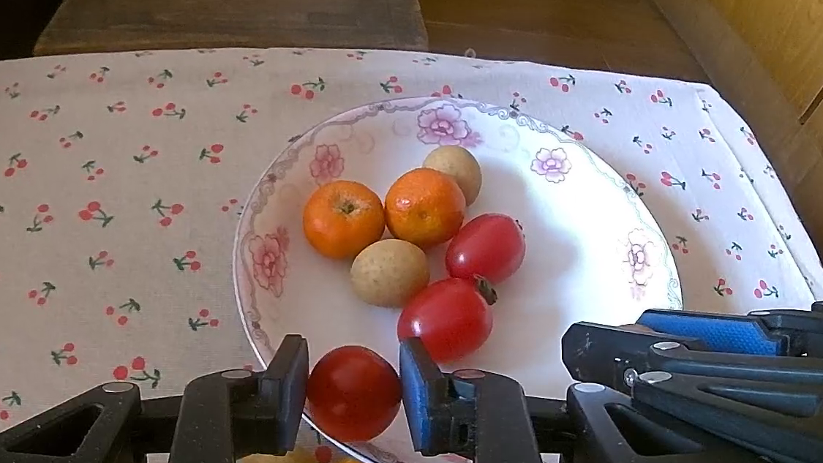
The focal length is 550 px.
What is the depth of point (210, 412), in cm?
8.7
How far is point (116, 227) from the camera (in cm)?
24.0
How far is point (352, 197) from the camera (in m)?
0.22
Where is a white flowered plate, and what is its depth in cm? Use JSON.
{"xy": [595, 198], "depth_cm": 24.4}
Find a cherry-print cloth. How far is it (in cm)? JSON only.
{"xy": [32, 205], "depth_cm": 24.0}
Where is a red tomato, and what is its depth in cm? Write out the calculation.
Location: (354, 393)
Opposite edges: (323, 432), (383, 357)
Span in the image = sqrt((383 - 323)^2 + (432 - 357)^2) = 96 px
Physical span: about 2.7 cm
Depth = focal length * physical span / span in the image = 550 * 2.7 / 96 = 15.5 cm
